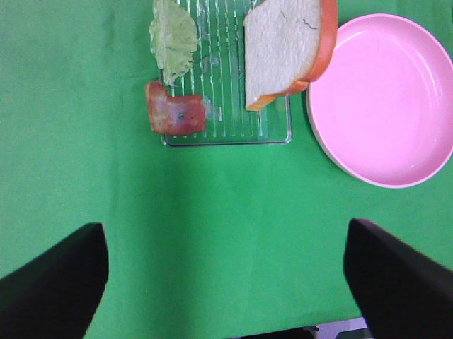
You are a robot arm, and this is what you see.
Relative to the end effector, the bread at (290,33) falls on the right.
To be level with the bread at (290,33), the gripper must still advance 0.237 m.
